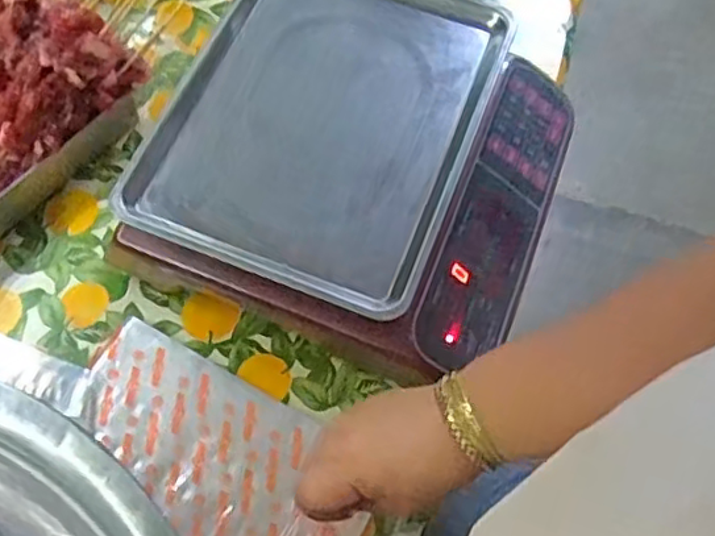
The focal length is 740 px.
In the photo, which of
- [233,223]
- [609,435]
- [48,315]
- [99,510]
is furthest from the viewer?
[48,315]

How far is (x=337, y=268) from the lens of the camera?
1.827ft

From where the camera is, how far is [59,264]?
64.3 cm

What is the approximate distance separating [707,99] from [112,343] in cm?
167.9

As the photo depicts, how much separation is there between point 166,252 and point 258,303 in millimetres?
82

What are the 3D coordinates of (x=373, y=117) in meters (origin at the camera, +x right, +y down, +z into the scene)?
(0.013, -0.124, 0.616)

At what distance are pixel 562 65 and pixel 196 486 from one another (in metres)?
0.575

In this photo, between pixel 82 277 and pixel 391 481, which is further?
pixel 82 277

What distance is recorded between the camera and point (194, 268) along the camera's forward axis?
1.874ft

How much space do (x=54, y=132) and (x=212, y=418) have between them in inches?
11.09

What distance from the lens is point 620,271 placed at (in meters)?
1.573

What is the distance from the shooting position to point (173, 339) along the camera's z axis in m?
0.610

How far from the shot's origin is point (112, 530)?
1.365ft

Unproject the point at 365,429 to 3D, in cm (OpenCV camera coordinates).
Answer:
(0.5, 10.5, 47.6)

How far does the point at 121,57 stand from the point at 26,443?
35.4cm

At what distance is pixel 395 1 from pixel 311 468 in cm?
42.6

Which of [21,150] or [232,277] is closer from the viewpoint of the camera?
[232,277]

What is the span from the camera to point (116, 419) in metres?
0.571

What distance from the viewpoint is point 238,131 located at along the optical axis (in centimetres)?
60.4

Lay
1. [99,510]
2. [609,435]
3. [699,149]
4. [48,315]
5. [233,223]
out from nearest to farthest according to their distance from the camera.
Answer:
[609,435] < [99,510] < [233,223] < [48,315] < [699,149]

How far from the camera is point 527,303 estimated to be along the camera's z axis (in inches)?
59.48

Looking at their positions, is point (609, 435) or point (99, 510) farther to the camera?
point (99, 510)

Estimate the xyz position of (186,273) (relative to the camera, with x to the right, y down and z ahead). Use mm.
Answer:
(-136, 4, 580)
